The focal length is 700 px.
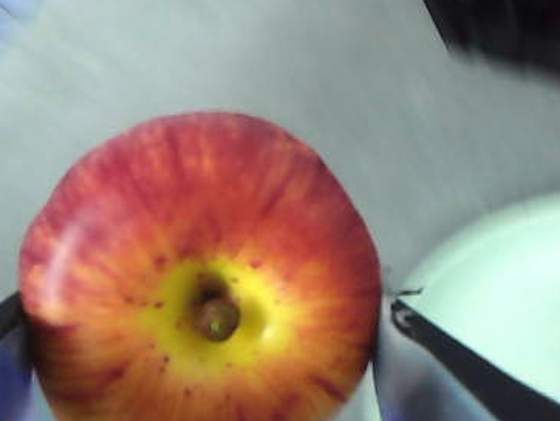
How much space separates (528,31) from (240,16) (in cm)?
23.4

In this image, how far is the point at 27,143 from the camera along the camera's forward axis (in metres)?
0.613

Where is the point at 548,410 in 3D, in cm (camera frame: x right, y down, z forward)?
(3.4, 2.5, 9.5)

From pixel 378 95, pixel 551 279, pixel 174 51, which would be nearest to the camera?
pixel 551 279

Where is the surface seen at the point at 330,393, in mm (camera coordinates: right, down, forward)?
(8, 31, 121)

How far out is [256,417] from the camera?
11.6cm

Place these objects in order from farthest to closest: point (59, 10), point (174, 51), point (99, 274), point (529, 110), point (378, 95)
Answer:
point (59, 10)
point (174, 51)
point (378, 95)
point (529, 110)
point (99, 274)

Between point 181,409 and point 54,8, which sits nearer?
point 181,409

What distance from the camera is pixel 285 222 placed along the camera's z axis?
0.381 feet

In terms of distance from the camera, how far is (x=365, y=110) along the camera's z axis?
17.99 inches

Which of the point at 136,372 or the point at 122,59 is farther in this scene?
the point at 122,59

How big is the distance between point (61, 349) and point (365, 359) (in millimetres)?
52

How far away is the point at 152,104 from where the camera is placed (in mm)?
555

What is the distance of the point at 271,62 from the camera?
51.4 cm

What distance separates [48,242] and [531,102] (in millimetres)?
352

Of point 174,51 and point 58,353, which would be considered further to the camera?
point 174,51

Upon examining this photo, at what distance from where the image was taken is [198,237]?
0.113 m

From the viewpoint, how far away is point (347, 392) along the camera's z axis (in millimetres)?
124

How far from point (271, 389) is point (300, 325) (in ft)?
0.037

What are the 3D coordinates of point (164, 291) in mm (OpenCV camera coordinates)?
(-19, 13, 112)

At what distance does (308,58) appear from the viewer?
1.636 feet
